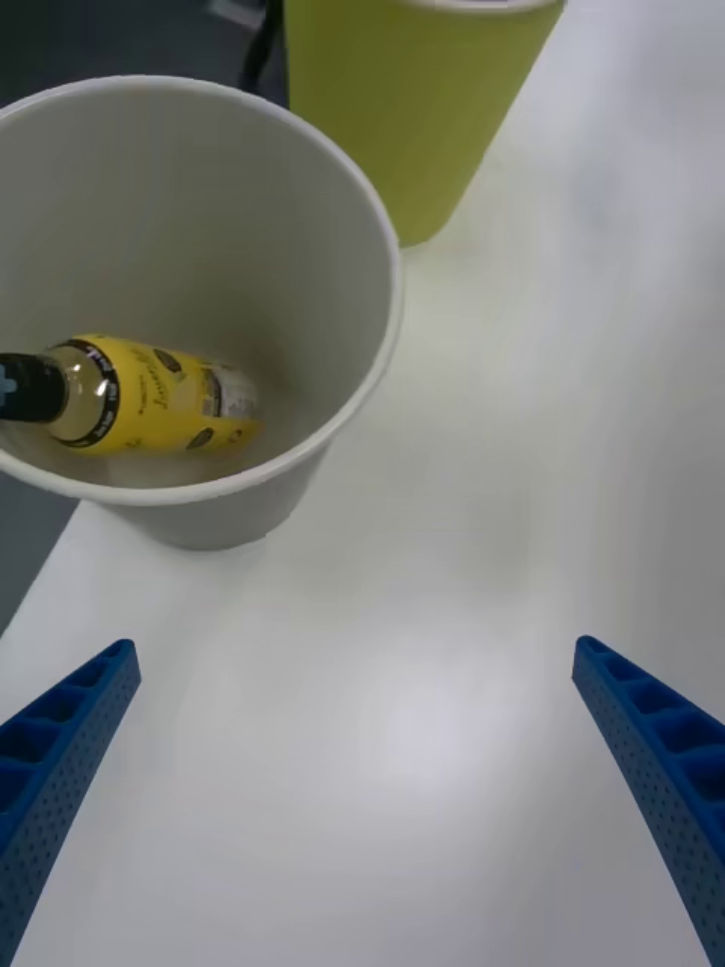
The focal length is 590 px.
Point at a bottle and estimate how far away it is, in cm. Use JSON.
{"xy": [83, 395], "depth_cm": 28.5}
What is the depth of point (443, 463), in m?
0.488
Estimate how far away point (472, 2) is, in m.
0.321
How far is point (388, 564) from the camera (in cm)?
45.6
